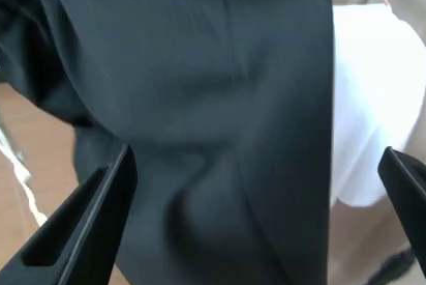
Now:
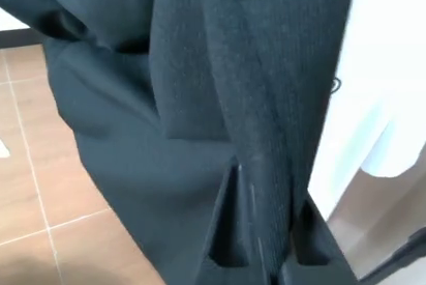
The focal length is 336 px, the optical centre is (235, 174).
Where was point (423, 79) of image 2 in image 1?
[385, 118]
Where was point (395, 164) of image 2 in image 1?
[366, 193]
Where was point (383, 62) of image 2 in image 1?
[349, 104]
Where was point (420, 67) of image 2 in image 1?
[382, 109]
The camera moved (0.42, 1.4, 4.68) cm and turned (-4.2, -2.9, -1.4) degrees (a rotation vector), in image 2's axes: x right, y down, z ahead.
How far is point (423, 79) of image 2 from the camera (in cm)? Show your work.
Match in image 1: (385, 118)
Lens distortion: small
Without the rotation = (385, 118) rotated by (4.2, 2.9, 1.4) degrees = (410, 95)
Parallax in y = 95 − 79 = 16 px
Pixels from centre = 95 − 174 = -79 px
Depth = (focal length × move down − pixels from centre × move ahead) ÷ parallax = (336 × 1.4 − (-79) × 4.68) ÷ 16 = (470.4 − (-369.72)) ÷ 16 = 840.12 ÷ 16 = 52.5 cm
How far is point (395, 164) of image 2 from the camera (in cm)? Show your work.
Match in image 1: (366, 193)
Lens distortion: small
Without the rotation = (366, 193) rotated by (4.2, 2.9, 1.4) degrees = (386, 172)
Parallax in x = 386 − 395 = -9 px, too small to triangulate
Depth ≈ 63.2 cm
